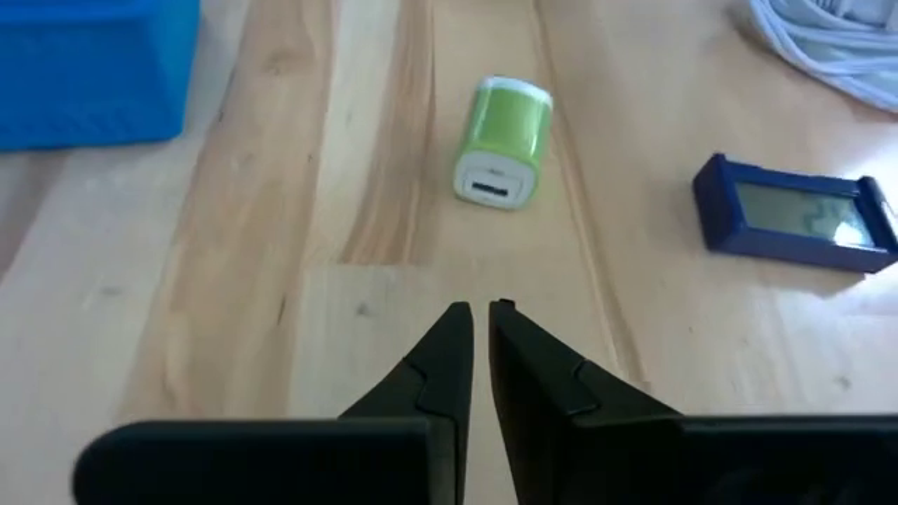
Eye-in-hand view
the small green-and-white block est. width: 25 mm
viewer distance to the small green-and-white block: 147 mm
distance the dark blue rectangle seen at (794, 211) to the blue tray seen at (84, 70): 233 mm
